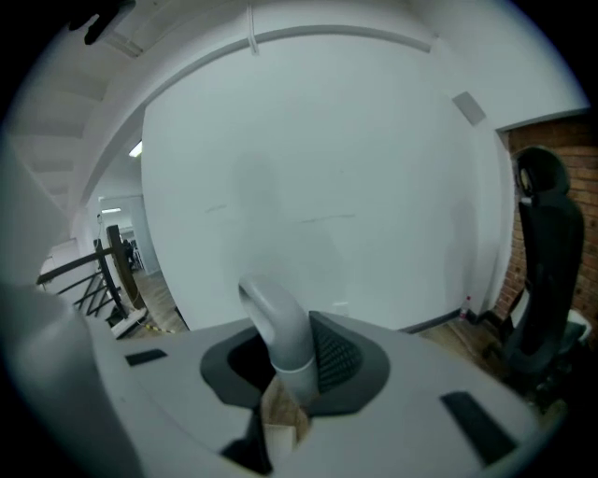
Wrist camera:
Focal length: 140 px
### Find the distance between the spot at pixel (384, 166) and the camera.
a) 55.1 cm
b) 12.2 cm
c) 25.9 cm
a) 55.1 cm

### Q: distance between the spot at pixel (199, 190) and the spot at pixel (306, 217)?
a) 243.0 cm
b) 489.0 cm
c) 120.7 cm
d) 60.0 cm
d) 60.0 cm

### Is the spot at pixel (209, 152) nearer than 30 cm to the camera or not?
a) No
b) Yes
a) No

